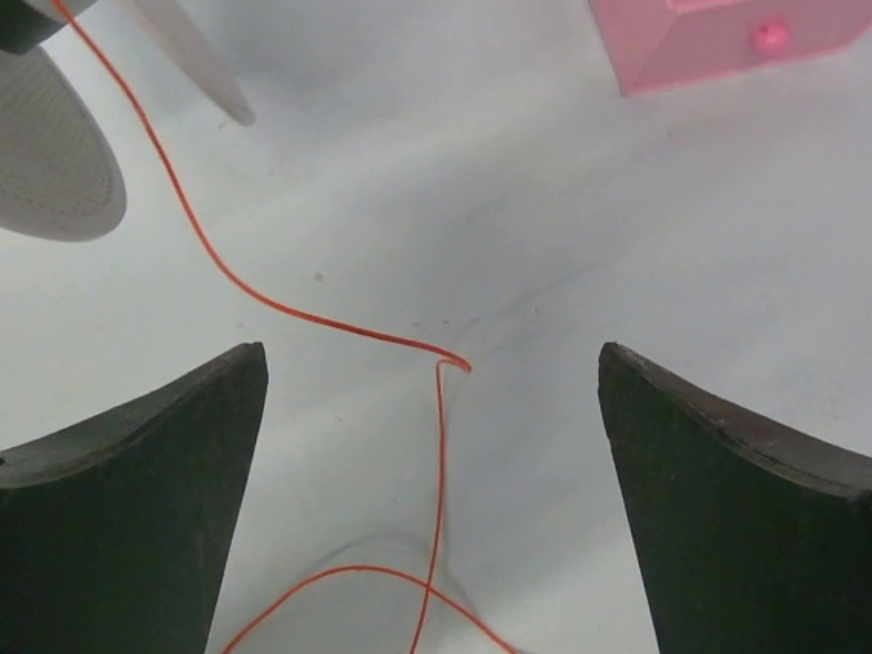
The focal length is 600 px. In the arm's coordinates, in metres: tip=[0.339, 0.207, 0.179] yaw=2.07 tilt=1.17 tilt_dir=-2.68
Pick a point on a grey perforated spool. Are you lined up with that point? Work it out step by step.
Grey perforated spool: pixel (26, 166)
Spot straight below the gripper: (409, 412)
Gap right in the image ≈ -0.118 m
Gap up in the image ≈ 0.059 m
Image right, in the arm's axes = (cos(yaw), sin(yaw)) = (cos(2.07), sin(2.07)) = (-0.479, 0.878)
Image up, in the arm's axes = (-sin(yaw), cos(yaw)) = (-0.878, -0.479)
Move = gap right × image right + gap up × image up = -0.118 × (-0.479, 0.878) + 0.059 × (-0.878, -0.479) = (0.005, -0.132) m
Target = tip + move = (0.339, 0.207) + (0.005, -0.132) = (0.344, 0.075) m
Distance to move = √(0.005² + (-0.132)²) = 0.132 m
Lined up (within 0.02 m)? 0.132 ≥ 0.02, so no
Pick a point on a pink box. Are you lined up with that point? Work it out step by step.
Pink box: pixel (713, 23)
Spot straight below the gripper: (409, 412)
Gap right in the image ≈ 0.150 m
Gap up in the image ≈ 0.185 m
Image right, in the arm's axes = (cos(yaw), sin(yaw)) = (cos(2.07), sin(2.07)) = (-0.479, 0.878)
Image up, in the arm's axes = (-sin(yaw), cos(yaw)) = (-0.878, -0.479)
Move = gap right × image right + gap up × image up = 0.150 × (-0.479, 0.878) + 0.185 × (-0.878, -0.479) = (-0.234, 0.043) m
Target = tip + move = (0.339, 0.207) + (-0.234, 0.043) = (0.105, 0.250) m
Distance to move = √((-0.234)² + 0.043²) = 0.238 m
Lined up (within 0.02 m)? 0.238 ≥ 0.02, so no
